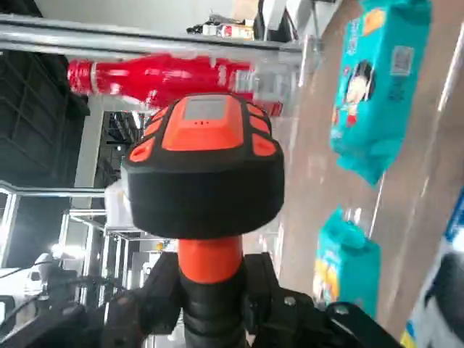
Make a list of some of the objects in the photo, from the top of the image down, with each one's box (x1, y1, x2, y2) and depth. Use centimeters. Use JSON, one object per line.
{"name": "teal snack bag", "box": [330, 0, 431, 186], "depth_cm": 16.7}
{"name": "red bottle", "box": [67, 54, 281, 115], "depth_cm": 23.1}
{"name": "blue and white package", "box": [401, 189, 464, 348], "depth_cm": 17.0}
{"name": "teal snack bag", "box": [313, 209, 381, 318], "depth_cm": 19.9}

